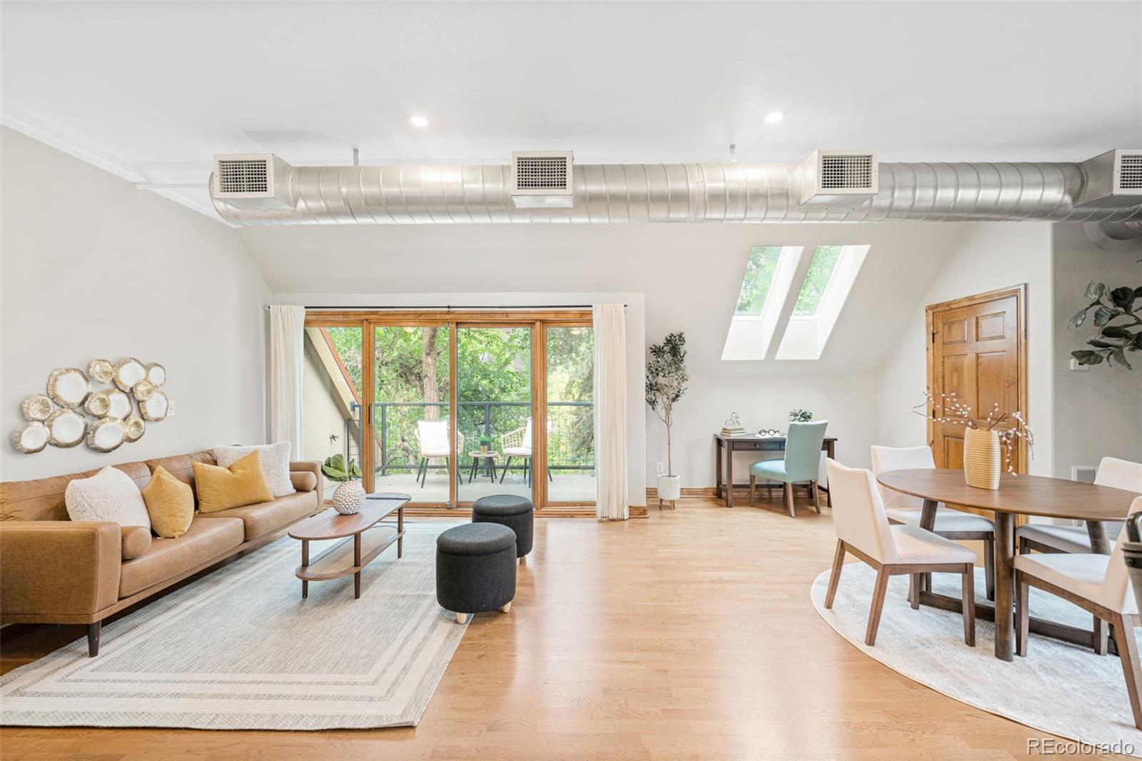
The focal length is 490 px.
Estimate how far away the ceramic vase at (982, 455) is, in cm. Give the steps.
Endpoints: (982, 429), (980, 488)
Real size ≈ 34.3 cm
Size in pixels = √((982 − 980)² + (488 − 429)²) = 59 px
Distance = focal length × real size ÷ size in pixels = 490 × 34.3 ÷ 59 = 284.9 cm
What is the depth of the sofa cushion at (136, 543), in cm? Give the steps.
Endpoints: (131, 526), (131, 560)
Real size ≈ 19.5 cm
Size in pixels = 560 − 526 = 34 px
Distance = focal length × real size ÷ size in pixels = 490 × 19.5 ÷ 34 = 281.0 cm
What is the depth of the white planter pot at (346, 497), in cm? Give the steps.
Endpoints: (349, 479), (349, 515)
Real size ≈ 25.8 cm
Size in pixels = 515 − 479 = 36 px
Distance = focal length × real size ÷ size in pixels = 490 × 25.8 ÷ 36 = 351.2 cm
